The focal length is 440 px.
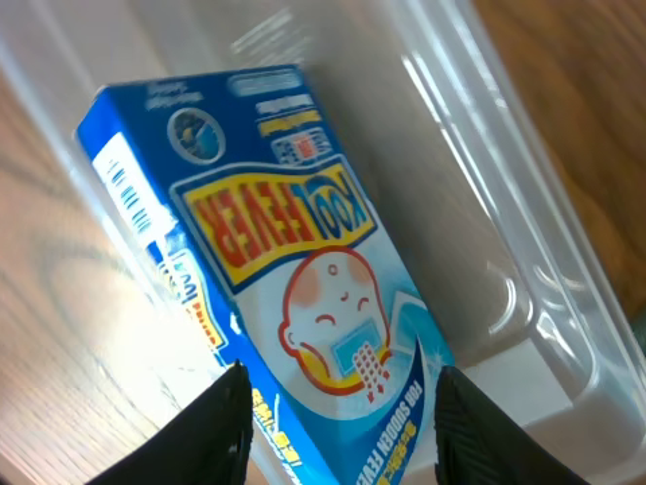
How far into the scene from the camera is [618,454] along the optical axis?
0.773 ft

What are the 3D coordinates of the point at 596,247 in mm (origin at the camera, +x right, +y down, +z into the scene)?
(140, 2, 216)

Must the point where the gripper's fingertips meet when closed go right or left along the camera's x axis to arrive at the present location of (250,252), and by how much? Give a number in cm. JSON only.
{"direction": "left", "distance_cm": 3.0}

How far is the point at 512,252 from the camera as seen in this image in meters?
0.224

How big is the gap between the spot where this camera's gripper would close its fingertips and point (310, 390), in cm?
6.1

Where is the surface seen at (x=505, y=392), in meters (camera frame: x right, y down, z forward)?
(0.102, 0.084, 0.240)

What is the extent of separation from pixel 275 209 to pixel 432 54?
11.5cm

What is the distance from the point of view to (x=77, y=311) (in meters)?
0.277

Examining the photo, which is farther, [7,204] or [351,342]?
[7,204]

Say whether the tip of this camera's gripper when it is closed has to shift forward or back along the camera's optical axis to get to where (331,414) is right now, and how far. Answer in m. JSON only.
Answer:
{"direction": "forward", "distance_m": 0.060}

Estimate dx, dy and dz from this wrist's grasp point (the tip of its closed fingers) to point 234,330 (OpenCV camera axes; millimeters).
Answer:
(-33, -6, 50)

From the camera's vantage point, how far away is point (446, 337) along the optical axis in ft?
0.785

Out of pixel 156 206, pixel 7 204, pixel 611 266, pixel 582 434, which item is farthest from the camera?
pixel 7 204

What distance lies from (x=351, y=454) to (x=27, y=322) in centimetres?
23.9

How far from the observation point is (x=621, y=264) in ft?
0.707

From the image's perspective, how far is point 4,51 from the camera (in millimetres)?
249

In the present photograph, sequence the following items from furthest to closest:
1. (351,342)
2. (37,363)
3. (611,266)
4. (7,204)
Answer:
(37,363), (7,204), (611,266), (351,342)

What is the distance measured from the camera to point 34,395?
29.6cm

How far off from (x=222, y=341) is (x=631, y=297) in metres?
0.206

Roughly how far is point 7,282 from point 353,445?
0.815 feet

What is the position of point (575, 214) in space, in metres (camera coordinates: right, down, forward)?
(0.128, -0.014, 0.215)

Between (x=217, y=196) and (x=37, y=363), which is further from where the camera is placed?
(x=37, y=363)

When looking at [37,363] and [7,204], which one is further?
[37,363]

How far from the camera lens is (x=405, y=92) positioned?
21.7 centimetres

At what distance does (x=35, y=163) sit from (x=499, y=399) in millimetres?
300

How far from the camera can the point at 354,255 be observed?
0.630 ft
